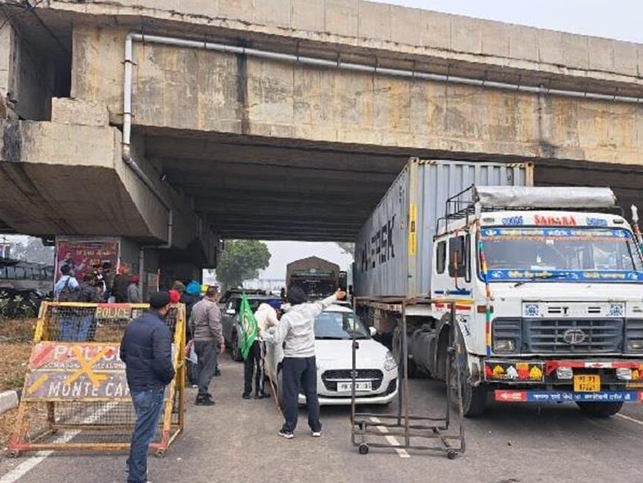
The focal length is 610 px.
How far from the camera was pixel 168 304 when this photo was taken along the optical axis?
18.1ft

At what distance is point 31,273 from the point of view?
2653cm

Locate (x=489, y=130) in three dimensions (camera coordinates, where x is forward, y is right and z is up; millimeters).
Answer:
(14944, 4144, 2722)

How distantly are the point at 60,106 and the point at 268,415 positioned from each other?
793cm

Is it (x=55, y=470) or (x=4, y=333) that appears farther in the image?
(x=4, y=333)

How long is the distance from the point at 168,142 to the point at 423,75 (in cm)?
653

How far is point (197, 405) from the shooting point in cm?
890

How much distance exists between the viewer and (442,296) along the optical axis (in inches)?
362

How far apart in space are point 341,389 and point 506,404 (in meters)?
2.82

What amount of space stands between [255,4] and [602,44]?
28.4ft

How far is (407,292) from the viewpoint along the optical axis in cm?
1065

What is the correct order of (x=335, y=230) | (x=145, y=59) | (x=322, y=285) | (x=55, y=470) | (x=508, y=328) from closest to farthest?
(x=55, y=470) < (x=508, y=328) < (x=145, y=59) < (x=322, y=285) < (x=335, y=230)

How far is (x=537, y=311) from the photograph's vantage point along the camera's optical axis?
287 inches

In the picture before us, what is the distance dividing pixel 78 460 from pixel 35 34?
10569 millimetres

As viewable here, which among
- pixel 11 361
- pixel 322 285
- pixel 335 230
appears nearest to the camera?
pixel 11 361

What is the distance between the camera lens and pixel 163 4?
12.5m

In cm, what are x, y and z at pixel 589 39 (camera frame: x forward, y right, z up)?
(1499, 663, 499)

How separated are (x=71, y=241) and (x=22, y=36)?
586 centimetres

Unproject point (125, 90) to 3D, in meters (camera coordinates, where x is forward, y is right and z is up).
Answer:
(12.80, -4.11, 3.17)

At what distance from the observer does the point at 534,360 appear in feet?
23.6

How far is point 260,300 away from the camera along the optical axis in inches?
655

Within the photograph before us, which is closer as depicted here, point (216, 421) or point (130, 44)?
point (216, 421)

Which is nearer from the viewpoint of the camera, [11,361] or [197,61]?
[11,361]
